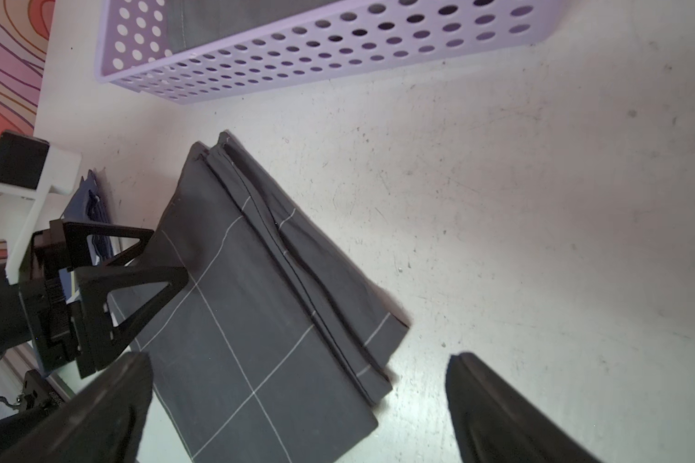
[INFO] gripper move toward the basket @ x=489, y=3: Right 8.2 cm, up 9.8 cm, forward 10.1 cm.
